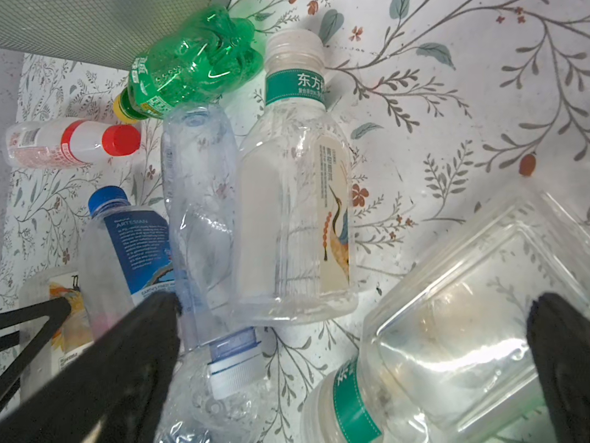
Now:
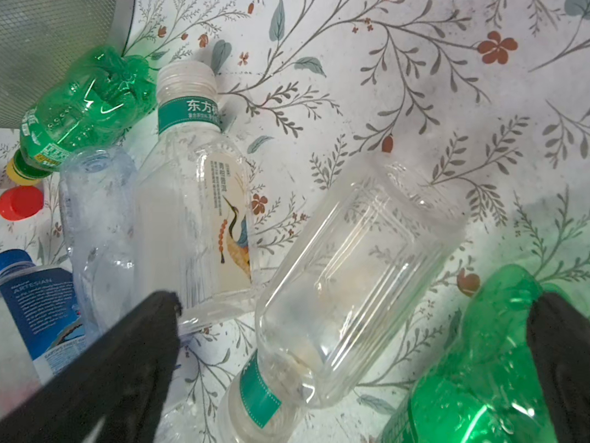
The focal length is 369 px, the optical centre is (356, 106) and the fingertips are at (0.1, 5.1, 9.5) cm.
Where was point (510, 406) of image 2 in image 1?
out of view
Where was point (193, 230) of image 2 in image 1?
[285, 206]
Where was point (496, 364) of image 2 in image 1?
out of view
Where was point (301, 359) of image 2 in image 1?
[410, 392]
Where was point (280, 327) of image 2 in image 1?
[388, 348]
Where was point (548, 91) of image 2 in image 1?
out of view
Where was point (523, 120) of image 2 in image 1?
out of view
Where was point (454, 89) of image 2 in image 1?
out of view
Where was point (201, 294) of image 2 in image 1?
[289, 271]
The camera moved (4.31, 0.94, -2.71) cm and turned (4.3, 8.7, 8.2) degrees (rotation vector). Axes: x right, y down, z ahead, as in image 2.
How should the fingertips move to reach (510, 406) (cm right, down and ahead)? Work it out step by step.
In image 1: out of view, so can't triangulate
Depth: about 12.9 cm
Right of the camera: about 5.4 cm
Down from the camera: about 9.8 cm
From the fingertips = (right, down, depth) - fingertips = (5.4, 9.8, 12.9) - (0.1, 5.1, 9.5) = (5.3, 4.7, 3.4) cm
Between the fingers? no
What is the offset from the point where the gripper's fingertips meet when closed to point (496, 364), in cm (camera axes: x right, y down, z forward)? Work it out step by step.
In image 1: out of view, so can't triangulate
Depth: about 13.4 cm
Right of the camera: about 5.1 cm
Down from the camera: about 8.7 cm
From the fingertips = (right, down, depth) - fingertips = (5.1, 8.7, 13.4) - (0.1, 5.1, 9.5) = (5.0, 3.6, 3.9) cm
Between the fingers? no
